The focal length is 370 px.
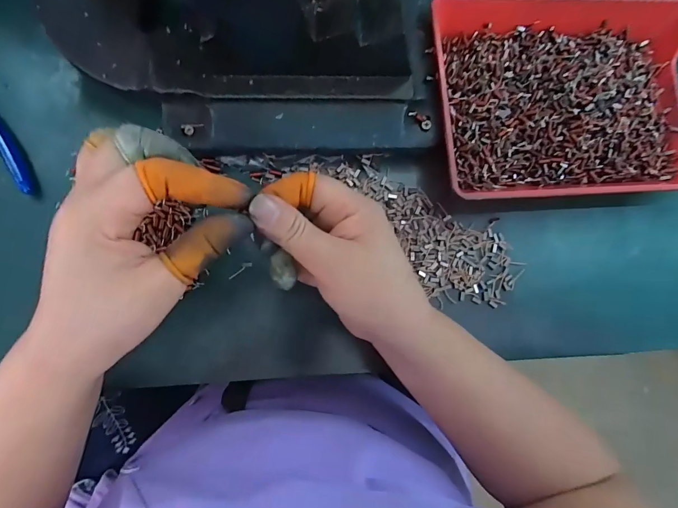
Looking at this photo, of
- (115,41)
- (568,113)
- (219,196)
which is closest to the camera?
(219,196)

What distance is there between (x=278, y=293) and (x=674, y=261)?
35.8 centimetres

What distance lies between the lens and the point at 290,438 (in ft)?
0.811

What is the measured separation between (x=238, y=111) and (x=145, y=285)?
165 millimetres

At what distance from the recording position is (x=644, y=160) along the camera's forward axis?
35.0 cm

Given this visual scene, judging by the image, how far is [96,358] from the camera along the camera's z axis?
18.1 cm

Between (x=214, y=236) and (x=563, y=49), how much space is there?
34.9 centimetres

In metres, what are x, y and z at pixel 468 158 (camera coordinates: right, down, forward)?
(0.109, -0.080, 0.324)

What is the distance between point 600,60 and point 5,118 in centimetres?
48.7

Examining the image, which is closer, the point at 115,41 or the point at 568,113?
the point at 115,41

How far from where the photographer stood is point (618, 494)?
245mm

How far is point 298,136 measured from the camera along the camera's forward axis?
11.62 inches

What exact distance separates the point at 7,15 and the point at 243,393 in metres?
0.358

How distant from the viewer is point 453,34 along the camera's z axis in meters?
0.339

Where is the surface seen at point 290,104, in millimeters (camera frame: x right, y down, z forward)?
(-38, -114, 289)

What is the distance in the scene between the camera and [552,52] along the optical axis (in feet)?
1.122

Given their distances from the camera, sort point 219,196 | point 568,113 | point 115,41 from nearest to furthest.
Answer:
point 219,196 → point 115,41 → point 568,113

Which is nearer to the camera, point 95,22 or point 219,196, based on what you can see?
point 219,196

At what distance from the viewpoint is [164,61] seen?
275 mm

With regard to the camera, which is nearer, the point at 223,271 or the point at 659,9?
the point at 223,271

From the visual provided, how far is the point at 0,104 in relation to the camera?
283mm

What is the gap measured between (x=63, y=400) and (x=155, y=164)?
13.1cm

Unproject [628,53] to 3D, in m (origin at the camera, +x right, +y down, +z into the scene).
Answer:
(0.266, -0.185, 0.361)
